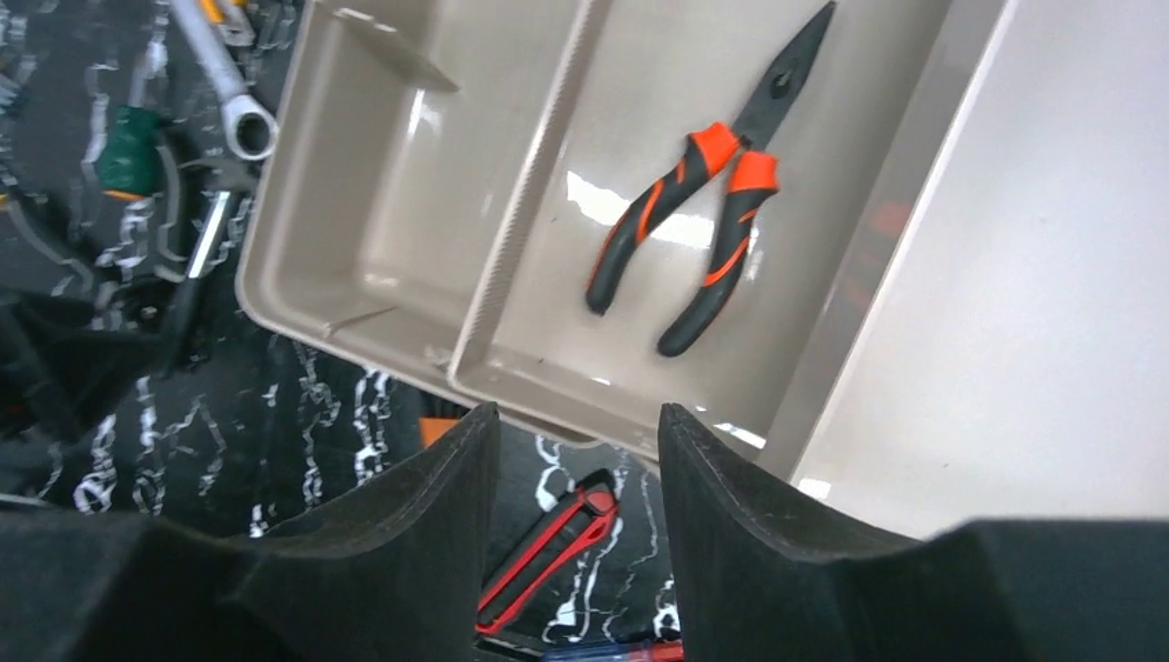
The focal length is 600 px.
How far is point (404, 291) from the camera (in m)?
0.412
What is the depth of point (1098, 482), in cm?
20.7
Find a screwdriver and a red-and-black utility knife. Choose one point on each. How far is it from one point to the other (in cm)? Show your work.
Screwdriver: at (127, 162), depth ≈ 39.2 cm
Red-and-black utility knife: at (574, 524), depth ≈ 40.9 cm
Gap across the image ≈ 38.4 cm
Depth gap = 40.9 - 39.2 = 1.7 cm
Distance = √(gap across the image² + depth gap²) = √(38.4² + 1.7²) = 38.4 cm
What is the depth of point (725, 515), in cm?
7.9
